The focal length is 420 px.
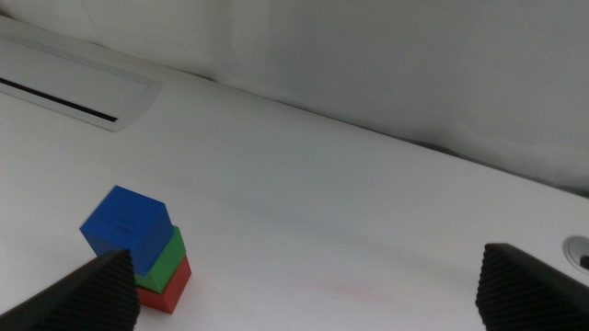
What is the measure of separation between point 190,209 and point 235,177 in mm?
75

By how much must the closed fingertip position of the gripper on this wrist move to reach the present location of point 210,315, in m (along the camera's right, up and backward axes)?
(-0.098, -0.132, -0.333)

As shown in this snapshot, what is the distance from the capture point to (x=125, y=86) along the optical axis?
2.194 feet

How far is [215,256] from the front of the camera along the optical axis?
49.4 centimetres

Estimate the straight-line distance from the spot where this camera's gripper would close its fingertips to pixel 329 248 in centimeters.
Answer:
39.9

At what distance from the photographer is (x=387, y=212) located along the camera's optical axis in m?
0.55

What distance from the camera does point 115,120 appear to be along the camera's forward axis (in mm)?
622

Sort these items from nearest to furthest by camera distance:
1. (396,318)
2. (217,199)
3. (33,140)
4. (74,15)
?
(396,318) < (217,199) < (33,140) < (74,15)

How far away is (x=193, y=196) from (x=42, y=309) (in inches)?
18.54

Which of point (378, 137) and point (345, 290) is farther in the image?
point (378, 137)

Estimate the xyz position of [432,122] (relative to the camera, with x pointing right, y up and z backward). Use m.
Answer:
(0.204, 0.062, -0.621)

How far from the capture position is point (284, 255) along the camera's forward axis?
19.73 inches

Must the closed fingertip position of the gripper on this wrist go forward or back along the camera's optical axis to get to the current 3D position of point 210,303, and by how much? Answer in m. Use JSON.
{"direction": "forward", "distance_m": 0.340}

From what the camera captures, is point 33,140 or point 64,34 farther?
point 64,34

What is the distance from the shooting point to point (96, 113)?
0.63 metres

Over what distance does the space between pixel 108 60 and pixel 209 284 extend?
1.463ft

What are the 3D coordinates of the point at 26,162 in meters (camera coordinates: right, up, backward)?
(-0.360, 0.003, -0.559)

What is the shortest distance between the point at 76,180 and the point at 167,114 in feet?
0.53

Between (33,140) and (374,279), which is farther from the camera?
(33,140)

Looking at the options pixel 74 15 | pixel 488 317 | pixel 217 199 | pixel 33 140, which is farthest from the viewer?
pixel 74 15

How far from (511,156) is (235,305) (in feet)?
1.47

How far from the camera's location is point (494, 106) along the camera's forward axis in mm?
564

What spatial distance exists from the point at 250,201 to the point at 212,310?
0.15 meters

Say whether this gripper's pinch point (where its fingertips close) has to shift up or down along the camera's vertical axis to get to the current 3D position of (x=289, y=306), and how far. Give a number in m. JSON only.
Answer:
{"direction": "down", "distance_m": 0.126}

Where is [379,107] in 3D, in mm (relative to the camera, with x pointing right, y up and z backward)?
(128, 87, -631)

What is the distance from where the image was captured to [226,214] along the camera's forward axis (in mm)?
533

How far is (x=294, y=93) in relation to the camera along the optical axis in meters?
0.67
